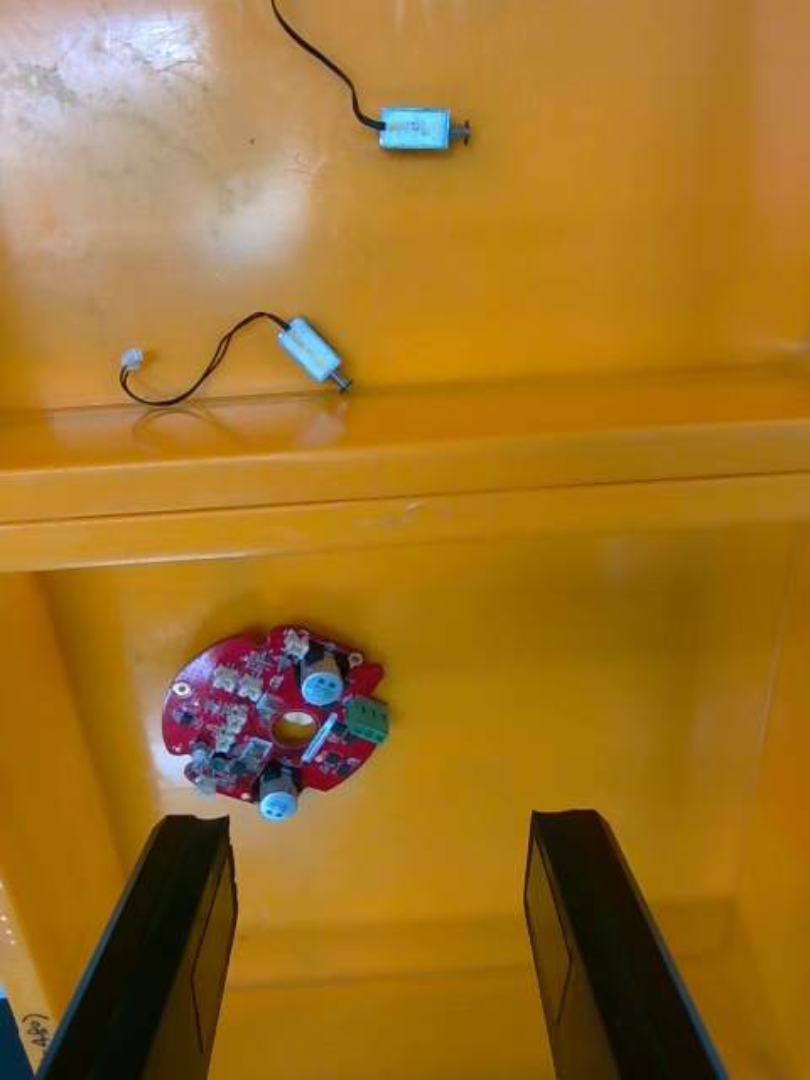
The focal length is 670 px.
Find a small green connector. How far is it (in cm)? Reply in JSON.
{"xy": [363, 718], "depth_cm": 27.0}
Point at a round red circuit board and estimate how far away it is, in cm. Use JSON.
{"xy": [299, 706], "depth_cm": 27.0}
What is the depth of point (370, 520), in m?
0.186
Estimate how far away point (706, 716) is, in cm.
28.9
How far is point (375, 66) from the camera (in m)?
0.202
